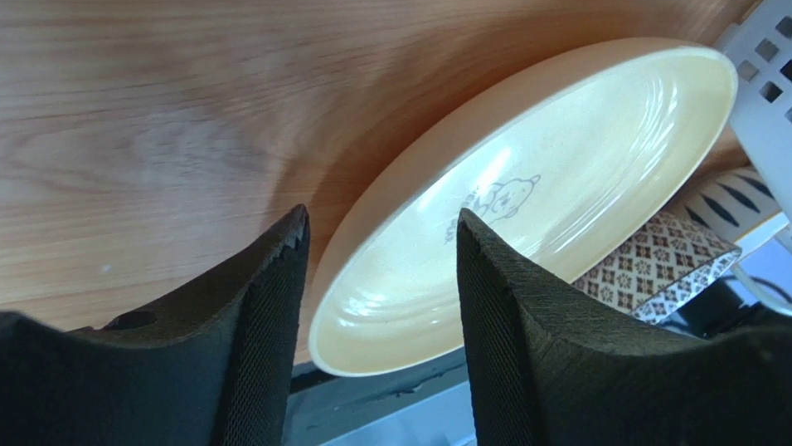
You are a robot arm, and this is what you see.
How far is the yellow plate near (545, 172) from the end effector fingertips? approximately 101mm
